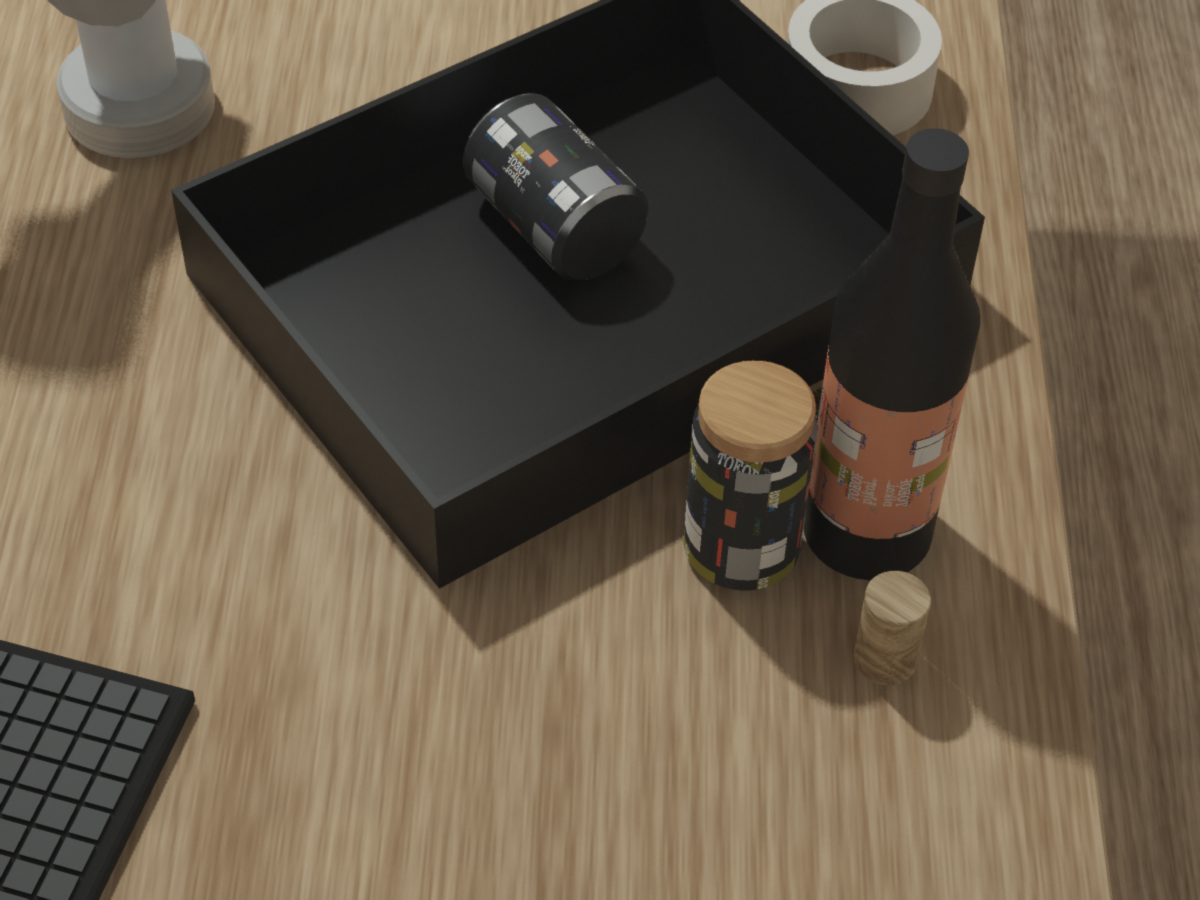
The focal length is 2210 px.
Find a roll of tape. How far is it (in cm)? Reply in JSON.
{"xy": [880, 37], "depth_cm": 154.9}
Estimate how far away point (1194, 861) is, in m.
2.026
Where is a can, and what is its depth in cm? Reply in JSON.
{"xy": [555, 187], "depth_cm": 137.0}
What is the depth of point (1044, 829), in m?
1.172
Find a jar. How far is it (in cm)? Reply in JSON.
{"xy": [749, 475], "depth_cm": 117.9}
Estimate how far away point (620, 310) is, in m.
1.400
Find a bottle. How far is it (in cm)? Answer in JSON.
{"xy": [895, 378], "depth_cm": 113.8}
